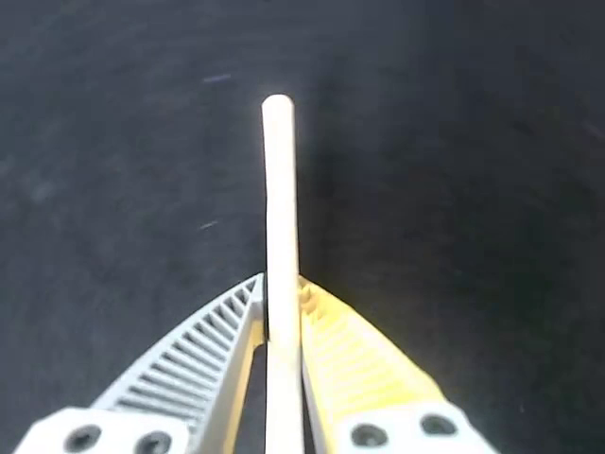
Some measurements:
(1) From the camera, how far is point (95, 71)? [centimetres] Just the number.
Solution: 11.2
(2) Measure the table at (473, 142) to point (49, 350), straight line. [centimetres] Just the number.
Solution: 14.2
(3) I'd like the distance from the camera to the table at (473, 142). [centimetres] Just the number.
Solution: 11.0
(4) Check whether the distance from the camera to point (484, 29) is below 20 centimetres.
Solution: yes
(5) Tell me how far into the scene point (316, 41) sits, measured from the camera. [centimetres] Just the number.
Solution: 10.6
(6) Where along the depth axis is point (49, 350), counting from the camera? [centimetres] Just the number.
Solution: 13.9
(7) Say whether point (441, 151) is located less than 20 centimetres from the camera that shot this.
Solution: yes
